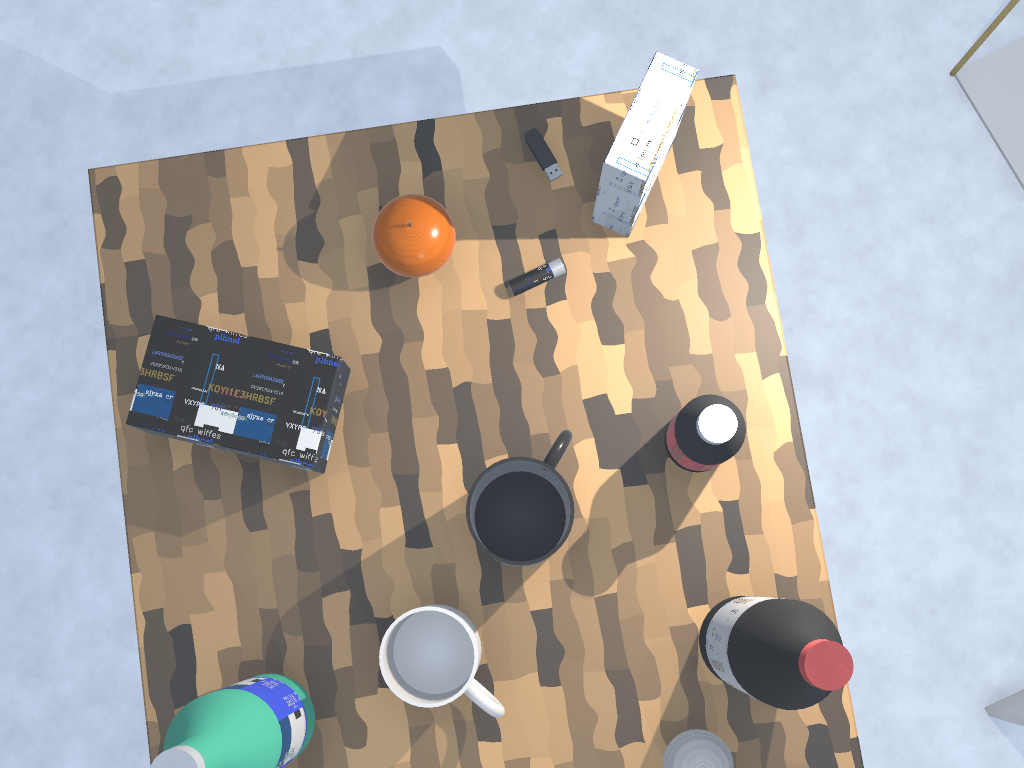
> Less than 60 cm between the lens and the battery at column 537, row 277? Yes or no?
no
> Can you tell how far the box at column 642, row 143 is from the camera?
97.7 cm
> So how far away from us is the spot at column 584, row 80 in this picture?
214.0 cm
> I'm checking: the bottle at column 705, row 433 further than 42 cm from the camera? Yes or no?
yes
